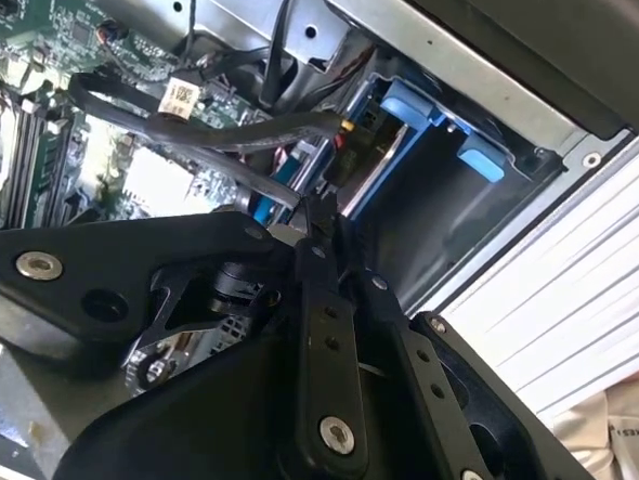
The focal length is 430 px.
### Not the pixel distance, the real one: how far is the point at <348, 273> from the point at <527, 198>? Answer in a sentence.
In the real scene, the point at <348, 273> and the point at <527, 198> are separated by 7.0 cm, point to point.

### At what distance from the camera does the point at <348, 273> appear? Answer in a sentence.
Seen from the camera, the point at <348, 273> lies at a depth of 12.7 cm.

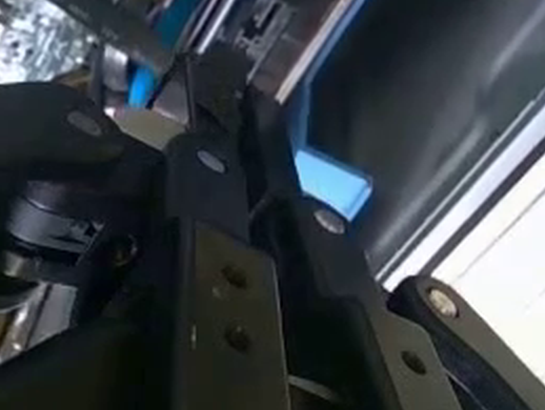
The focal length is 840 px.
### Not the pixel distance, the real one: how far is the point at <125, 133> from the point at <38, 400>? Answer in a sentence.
In the real scene, the point at <125, 133> and the point at <38, 400> are separated by 5.1 cm, point to point.

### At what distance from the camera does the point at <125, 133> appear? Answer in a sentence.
Seen from the camera, the point at <125, 133> lies at a depth of 11.7 cm.

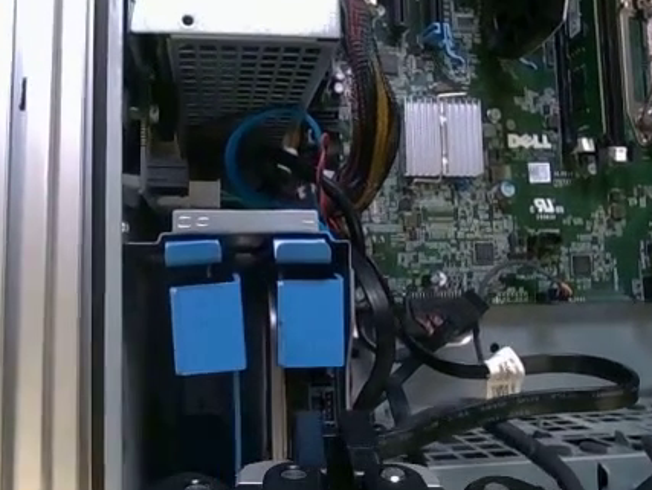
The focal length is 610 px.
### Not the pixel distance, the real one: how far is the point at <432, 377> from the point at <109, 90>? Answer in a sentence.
In the real scene, the point at <432, 377> and the point at <109, 90> are separated by 24.1 cm, point to point.

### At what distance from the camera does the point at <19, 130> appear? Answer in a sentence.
Seen from the camera, the point at <19, 130> lies at a depth of 31.7 cm.

